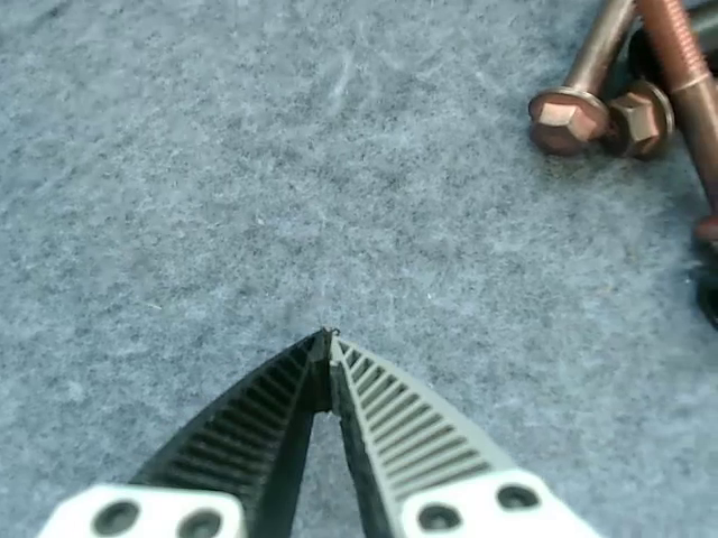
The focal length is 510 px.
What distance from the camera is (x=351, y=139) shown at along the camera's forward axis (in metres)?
0.146

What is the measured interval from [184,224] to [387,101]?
2.71 inches

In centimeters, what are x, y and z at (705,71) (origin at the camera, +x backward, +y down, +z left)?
(-12.0, -4.7, -8.2)

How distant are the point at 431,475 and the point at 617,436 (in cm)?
7.5

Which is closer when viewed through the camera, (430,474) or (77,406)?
(430,474)

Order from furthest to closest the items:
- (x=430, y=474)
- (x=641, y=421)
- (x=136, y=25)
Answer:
(x=136, y=25), (x=641, y=421), (x=430, y=474)

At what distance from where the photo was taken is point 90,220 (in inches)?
5.89

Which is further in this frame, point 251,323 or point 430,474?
point 251,323

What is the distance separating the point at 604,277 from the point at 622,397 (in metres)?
0.032

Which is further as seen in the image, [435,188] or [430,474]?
[435,188]

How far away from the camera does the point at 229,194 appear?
14.7 centimetres

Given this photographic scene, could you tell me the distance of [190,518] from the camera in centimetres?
7.2

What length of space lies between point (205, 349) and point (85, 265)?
0.044 metres

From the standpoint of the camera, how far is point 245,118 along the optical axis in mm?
149

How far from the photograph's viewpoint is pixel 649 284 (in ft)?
0.446

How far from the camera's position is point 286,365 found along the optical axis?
0.117 meters

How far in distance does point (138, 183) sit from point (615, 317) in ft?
0.458

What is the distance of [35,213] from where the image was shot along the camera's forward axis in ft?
0.496

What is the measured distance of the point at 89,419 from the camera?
14.3 centimetres

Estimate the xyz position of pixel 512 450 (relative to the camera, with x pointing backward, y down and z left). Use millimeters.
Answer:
(-134, 48, -40)

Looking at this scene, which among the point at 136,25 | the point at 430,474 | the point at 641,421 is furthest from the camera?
the point at 136,25

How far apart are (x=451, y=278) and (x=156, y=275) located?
84mm

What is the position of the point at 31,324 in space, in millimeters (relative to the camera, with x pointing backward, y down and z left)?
(-147, 16, 95)
